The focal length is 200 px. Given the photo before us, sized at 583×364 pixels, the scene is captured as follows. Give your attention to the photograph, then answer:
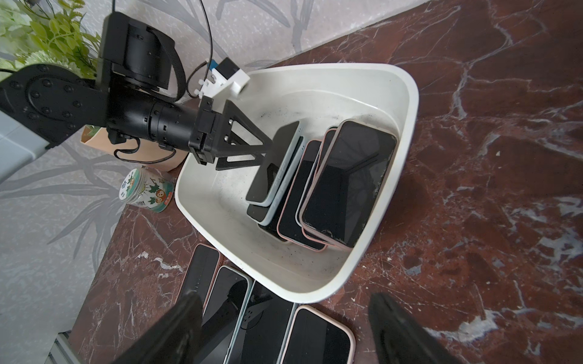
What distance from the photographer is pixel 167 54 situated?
25.6 cm

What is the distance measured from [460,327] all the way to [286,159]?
261 millimetres

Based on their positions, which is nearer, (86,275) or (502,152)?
(502,152)

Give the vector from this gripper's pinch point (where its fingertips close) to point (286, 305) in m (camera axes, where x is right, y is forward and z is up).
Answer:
(0.002, 0.178, -0.101)

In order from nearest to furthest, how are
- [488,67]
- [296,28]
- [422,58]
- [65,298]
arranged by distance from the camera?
1. [488,67]
2. [422,58]
3. [296,28]
4. [65,298]

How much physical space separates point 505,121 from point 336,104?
0.205m

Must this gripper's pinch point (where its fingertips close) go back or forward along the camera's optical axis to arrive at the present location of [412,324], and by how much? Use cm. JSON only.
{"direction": "back", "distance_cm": 2.3}

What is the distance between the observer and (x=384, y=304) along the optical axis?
0.278ft

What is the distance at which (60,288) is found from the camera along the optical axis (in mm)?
576

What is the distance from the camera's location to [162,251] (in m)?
0.467

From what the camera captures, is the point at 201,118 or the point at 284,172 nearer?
the point at 201,118

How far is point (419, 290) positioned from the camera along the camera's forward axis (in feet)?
0.715

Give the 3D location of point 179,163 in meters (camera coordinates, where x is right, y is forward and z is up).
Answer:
(-0.288, 0.563, 0.050)

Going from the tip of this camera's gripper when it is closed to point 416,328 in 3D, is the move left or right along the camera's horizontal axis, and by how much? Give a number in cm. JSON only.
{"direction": "right", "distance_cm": 4.5}

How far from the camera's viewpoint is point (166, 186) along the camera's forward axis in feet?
1.713

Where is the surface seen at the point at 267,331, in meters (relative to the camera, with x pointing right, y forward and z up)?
(-0.023, 0.272, -0.184)

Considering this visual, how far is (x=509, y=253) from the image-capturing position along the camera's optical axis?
0.639 feet

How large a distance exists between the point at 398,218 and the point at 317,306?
14.5 centimetres

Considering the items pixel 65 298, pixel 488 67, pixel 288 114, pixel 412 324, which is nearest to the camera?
pixel 412 324

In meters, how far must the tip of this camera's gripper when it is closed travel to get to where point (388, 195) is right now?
0.142

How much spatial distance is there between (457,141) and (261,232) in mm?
291

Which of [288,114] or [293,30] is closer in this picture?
[288,114]

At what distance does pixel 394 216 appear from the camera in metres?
0.255

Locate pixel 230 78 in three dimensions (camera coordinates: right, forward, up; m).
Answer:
(-0.080, 0.302, 0.144)

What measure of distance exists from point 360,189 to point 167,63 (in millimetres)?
287

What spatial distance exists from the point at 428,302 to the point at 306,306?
134 mm

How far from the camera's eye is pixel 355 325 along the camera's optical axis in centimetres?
23.5
